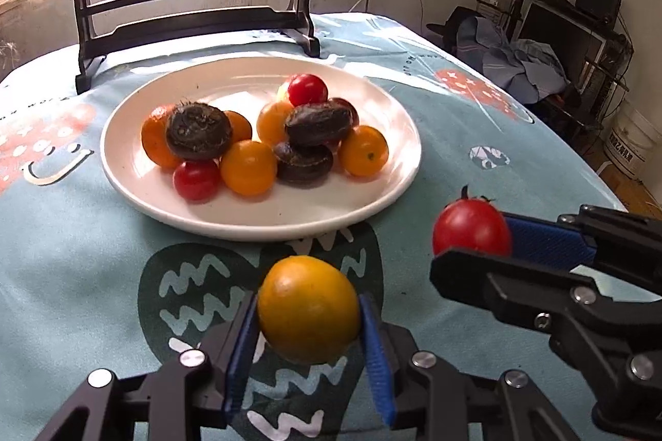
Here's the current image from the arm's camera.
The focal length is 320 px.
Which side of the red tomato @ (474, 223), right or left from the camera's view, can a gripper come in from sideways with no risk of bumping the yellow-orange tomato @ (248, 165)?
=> right
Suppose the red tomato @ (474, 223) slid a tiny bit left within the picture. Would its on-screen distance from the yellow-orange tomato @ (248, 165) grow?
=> no
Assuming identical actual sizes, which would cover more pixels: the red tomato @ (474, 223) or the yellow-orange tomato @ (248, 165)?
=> the red tomato
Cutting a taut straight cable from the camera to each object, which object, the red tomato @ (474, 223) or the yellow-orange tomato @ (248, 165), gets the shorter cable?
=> the red tomato
